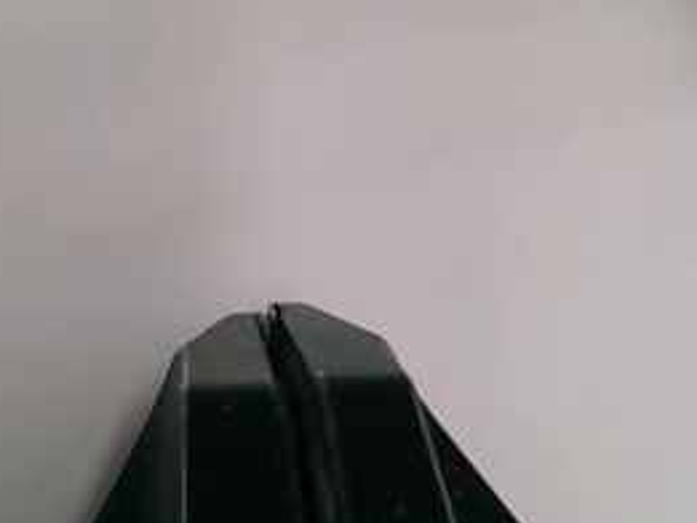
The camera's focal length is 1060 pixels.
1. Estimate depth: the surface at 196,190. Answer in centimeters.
11.3
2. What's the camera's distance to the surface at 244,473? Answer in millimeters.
68
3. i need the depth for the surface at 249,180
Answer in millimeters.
115
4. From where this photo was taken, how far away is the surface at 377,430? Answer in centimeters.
7.2
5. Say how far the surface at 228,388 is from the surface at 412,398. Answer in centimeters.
1.3
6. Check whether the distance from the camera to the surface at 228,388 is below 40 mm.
No
